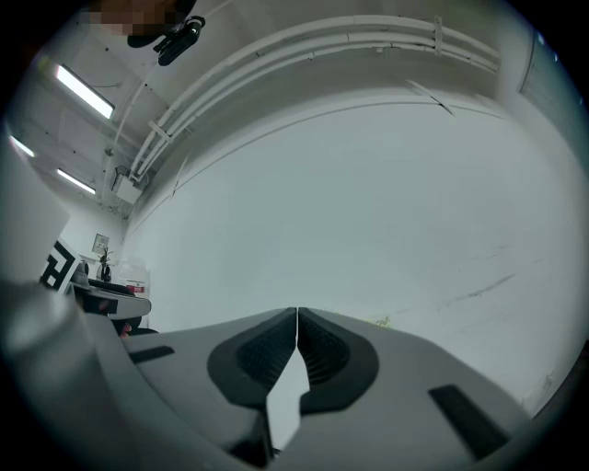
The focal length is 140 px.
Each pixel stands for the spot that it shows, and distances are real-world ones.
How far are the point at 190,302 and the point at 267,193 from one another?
719 mm

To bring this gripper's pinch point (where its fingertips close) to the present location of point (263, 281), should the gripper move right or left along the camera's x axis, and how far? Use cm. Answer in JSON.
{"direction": "left", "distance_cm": 11.0}

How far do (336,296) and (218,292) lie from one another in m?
0.504

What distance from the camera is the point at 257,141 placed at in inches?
34.50

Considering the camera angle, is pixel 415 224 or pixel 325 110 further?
pixel 325 110

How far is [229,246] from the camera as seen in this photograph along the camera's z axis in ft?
2.019

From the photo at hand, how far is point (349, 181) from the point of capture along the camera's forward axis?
0.500 meters

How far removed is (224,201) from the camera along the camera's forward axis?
754mm

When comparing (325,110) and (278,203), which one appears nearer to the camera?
(278,203)

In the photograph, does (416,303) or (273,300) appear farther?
(273,300)

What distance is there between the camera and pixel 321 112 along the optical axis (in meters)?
0.744

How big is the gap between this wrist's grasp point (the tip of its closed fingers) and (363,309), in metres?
0.352

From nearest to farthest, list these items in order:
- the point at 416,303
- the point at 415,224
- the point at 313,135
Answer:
the point at 416,303
the point at 415,224
the point at 313,135

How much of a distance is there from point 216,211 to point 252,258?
0.432 metres

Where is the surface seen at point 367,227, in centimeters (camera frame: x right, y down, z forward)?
(23.6, -3.2, 42.2)

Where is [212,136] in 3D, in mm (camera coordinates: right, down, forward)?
(-1075, -1307, 1402)

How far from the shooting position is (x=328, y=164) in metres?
0.567

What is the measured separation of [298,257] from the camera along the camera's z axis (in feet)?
1.564

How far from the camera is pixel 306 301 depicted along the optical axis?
0.417m

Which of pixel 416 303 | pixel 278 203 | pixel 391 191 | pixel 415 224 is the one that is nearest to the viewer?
pixel 416 303

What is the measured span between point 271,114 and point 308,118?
1.606 ft

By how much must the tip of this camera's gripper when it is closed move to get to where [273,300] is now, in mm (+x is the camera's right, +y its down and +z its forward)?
(-68, 167, 349)

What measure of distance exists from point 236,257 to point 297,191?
1.283 ft

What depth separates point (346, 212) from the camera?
46.5 cm

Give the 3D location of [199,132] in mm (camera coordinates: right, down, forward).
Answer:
(-1665, -1832, 1772)

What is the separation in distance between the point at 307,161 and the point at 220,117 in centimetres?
219.1

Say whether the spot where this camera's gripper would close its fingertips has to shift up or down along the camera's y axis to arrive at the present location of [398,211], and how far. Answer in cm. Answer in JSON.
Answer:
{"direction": "up", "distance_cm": 14.1}
